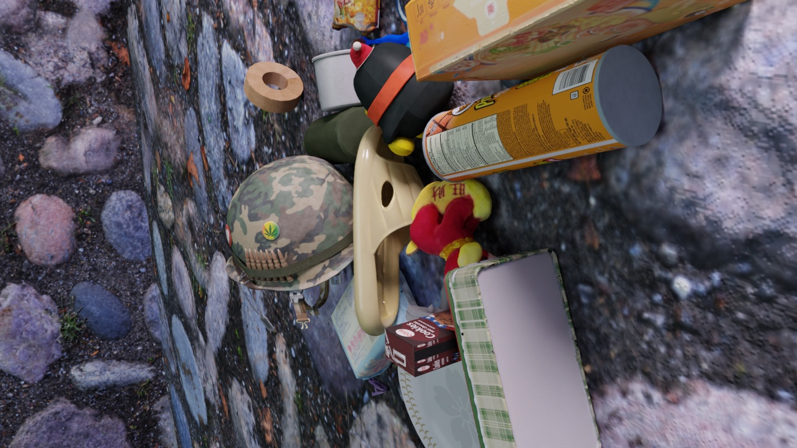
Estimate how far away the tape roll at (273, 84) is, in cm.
94.8
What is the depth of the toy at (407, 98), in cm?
63.0
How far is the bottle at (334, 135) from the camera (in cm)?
81.4
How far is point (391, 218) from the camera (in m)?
0.645
